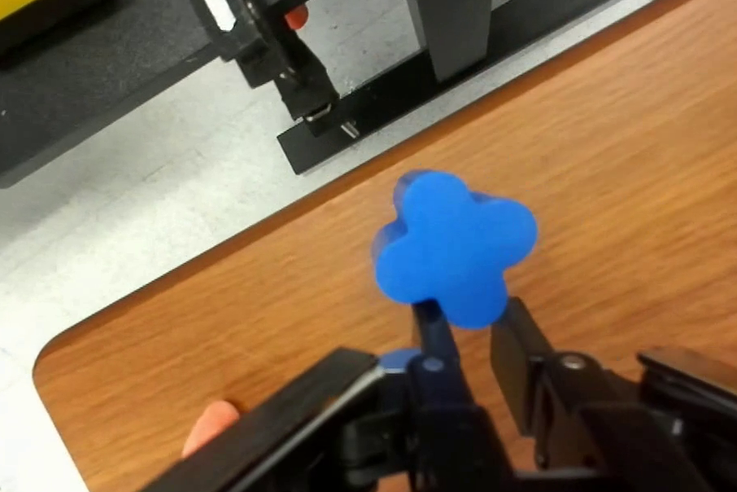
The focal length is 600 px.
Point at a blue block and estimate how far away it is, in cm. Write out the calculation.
Location: (461, 234)
Edge pixels: (431, 298), (474, 192)
Apparent size = sqrt((474 - 431)^2 + (298 - 192)^2) = 114 px
Real size: about 3.0 cm
Distance from the camera = focal length * real size / apparent size = 600 * 3.0 / 114 = 15.8 cm
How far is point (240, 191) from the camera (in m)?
1.01
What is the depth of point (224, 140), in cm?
100.8
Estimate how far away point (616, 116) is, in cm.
20.7
